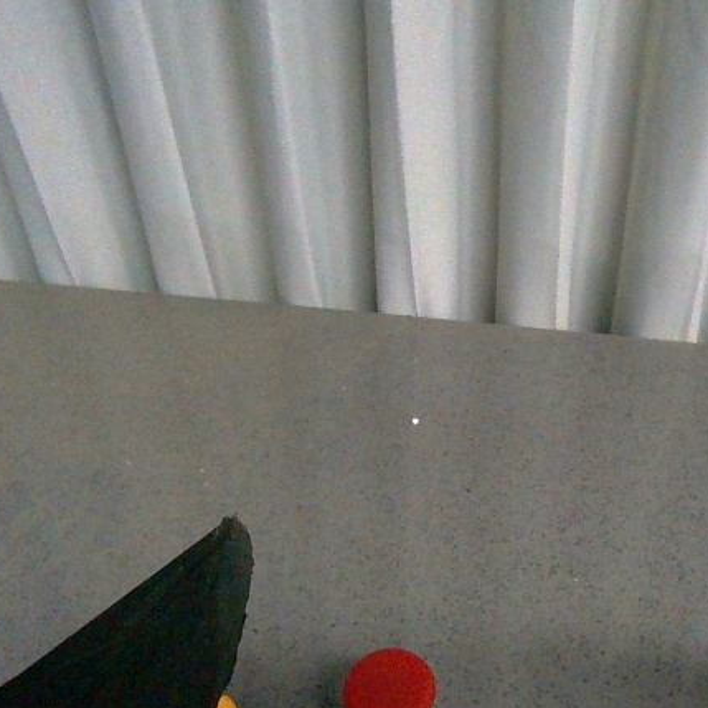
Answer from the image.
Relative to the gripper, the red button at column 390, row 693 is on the left.
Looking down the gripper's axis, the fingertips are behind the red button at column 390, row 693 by 0.095 metres.
